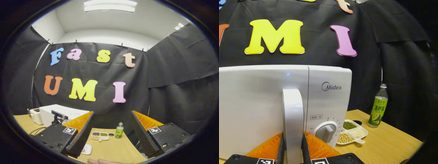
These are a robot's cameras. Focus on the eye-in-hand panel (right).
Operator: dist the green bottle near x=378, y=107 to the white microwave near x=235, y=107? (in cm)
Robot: roughly 43.0 centimeters
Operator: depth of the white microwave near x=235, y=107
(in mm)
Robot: 79 millimeters, roughly.
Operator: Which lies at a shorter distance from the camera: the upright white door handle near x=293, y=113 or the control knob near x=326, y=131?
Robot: The upright white door handle, it seems.
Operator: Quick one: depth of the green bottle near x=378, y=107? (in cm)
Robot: That's 36.4 centimeters.
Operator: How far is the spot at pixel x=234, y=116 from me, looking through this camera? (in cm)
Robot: The depth is 7.7 centimeters.
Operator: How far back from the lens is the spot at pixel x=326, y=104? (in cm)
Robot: Close to 13.4 centimeters.
